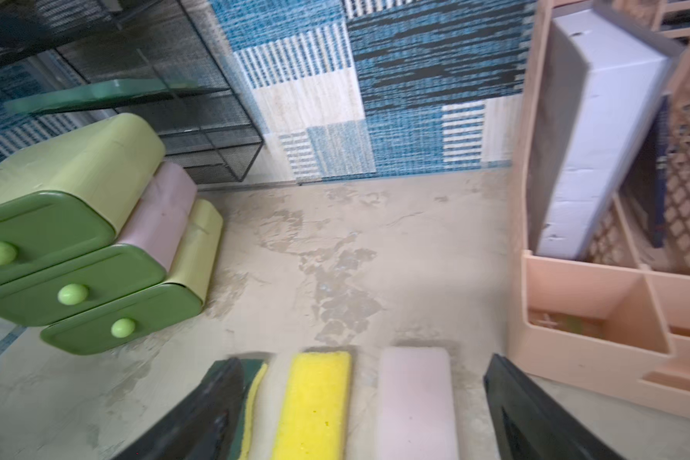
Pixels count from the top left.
finger-to-peach file organiser near <602, 320> gap: 28.6 centimeters
